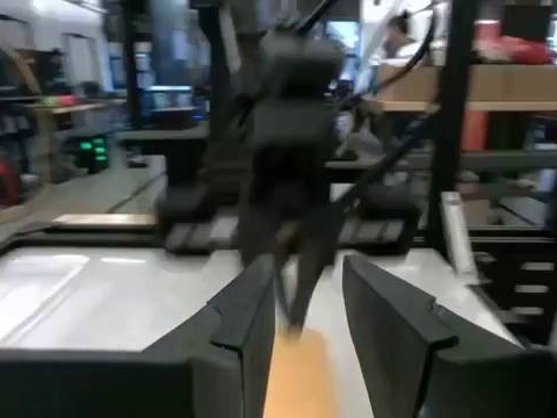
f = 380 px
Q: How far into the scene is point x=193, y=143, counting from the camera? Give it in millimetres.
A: Looks like 1097 millimetres.
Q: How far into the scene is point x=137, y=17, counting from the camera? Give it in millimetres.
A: Looks like 1046 millimetres.
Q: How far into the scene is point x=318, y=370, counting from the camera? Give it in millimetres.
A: Looks like 328 millimetres.
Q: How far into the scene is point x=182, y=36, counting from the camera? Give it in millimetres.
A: Looks like 1125 millimetres.
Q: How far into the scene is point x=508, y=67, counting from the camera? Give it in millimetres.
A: Looks like 2121 millimetres.
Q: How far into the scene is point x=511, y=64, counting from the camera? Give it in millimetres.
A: Looks like 2227 millimetres.
